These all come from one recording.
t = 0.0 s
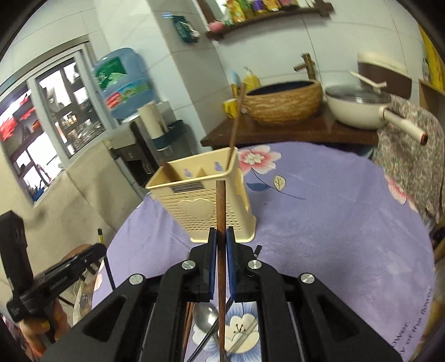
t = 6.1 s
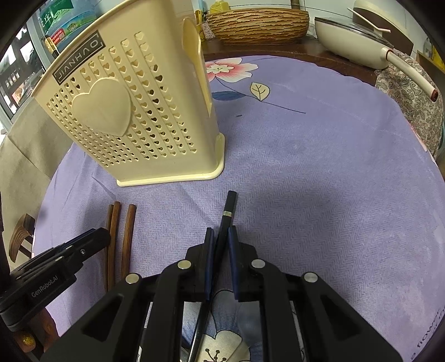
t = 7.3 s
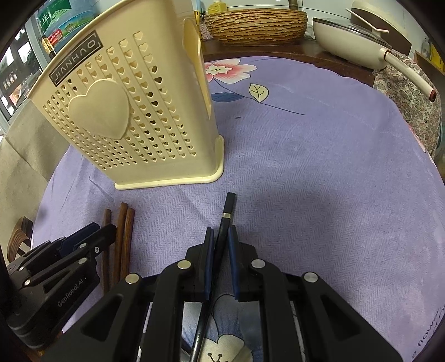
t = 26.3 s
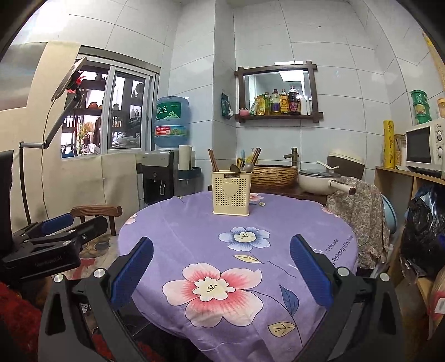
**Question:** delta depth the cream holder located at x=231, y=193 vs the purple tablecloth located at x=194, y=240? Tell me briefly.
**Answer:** 17.1 cm more distance.

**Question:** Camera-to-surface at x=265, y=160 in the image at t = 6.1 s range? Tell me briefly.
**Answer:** Around 15.5 cm.

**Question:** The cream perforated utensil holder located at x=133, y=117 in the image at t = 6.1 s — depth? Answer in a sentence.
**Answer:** The cream perforated utensil holder located at x=133, y=117 in the image at t = 6.1 s sits about 9.6 cm away.

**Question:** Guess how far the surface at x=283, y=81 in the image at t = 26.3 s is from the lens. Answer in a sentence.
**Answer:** The camera is 122.4 cm from the surface at x=283, y=81 in the image at t = 26.3 s.

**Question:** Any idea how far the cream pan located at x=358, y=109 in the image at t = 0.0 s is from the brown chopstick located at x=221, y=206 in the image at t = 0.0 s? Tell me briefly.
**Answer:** It's about 56.3 cm.

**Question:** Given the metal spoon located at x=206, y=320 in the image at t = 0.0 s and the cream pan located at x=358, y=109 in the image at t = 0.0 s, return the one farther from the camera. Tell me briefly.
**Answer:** the cream pan

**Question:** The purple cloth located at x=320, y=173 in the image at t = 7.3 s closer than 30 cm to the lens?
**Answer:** yes

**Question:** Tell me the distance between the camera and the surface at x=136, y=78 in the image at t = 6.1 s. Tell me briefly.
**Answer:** Roughly 7.1 cm from the viewpoint.

